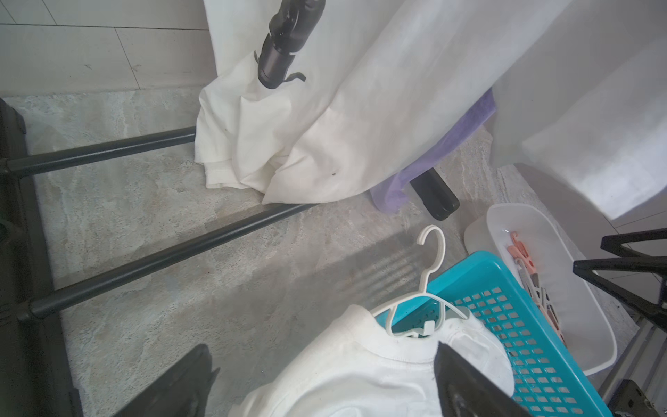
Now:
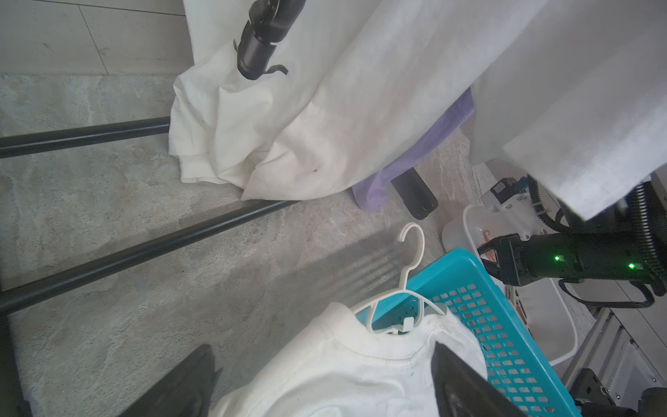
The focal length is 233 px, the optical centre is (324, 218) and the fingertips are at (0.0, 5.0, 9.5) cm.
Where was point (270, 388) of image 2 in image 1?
[293, 386]
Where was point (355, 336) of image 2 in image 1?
[375, 338]
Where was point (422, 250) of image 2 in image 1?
[443, 252]
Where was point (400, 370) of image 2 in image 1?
[421, 374]
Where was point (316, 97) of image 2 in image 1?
[334, 103]
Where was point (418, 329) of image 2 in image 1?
[439, 333]
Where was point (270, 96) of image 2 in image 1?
[289, 103]
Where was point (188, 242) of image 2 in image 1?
[213, 245]
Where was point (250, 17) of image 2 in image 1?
[270, 30]
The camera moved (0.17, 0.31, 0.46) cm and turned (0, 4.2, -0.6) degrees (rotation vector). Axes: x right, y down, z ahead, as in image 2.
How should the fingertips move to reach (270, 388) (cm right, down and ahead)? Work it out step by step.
Same point in image 1: (293, 386)
Lens distortion: small
With the camera's turn undone = (293, 386) rotated by (0, -4.2, 0.6) degrees = (274, 388)
Parallax in x = 274 − 270 = 4 px, too small to triangulate
Depth by eye ≈ 15.4 cm
Right of the camera ≈ -3.5 cm
Down from the camera ≈ 10.5 cm
From the fingertips = (right, down, depth) − fingertips = (-3.5, 10.5, 15.4) − (0.0, 5.0, 9.5) = (-3.5, 5.5, 5.9) cm
Between the fingers? no
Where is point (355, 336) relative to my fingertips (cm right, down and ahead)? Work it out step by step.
Same point in image 1: (375, 338)
Lens distortion: small
With the camera's turn undone = (375, 338) rotated by (0, -4.2, 0.6) degrees = (356, 337)
Parallax in x = 356 − 355 = 1 px, too small to triangulate
Depth by eye ≈ 19.4 cm
Right of the camera ≈ 2.6 cm
Down from the camera ≈ 9.2 cm
From the fingertips = (right, down, depth) − fingertips = (2.6, 9.2, 19.4) − (0.0, 5.0, 9.5) = (2.6, 4.2, 9.9) cm
Between the fingers? no
